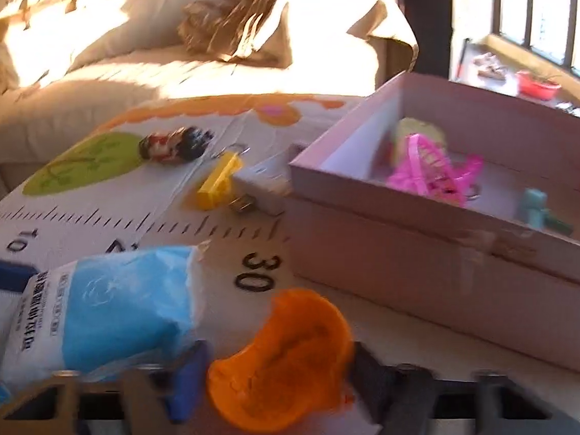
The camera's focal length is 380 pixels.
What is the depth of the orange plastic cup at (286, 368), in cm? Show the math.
Physical size ≈ 3.6 cm
Edges: (254, 338), (329, 409)
Apparent size = √((329 - 254)² + (409 - 338)²) = 103 px
Distance = focal length × physical size / apparent size = 380 × 3.6 / 103 = 13.3 cm
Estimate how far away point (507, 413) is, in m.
0.07
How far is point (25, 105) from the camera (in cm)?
104.2
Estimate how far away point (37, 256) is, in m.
0.25
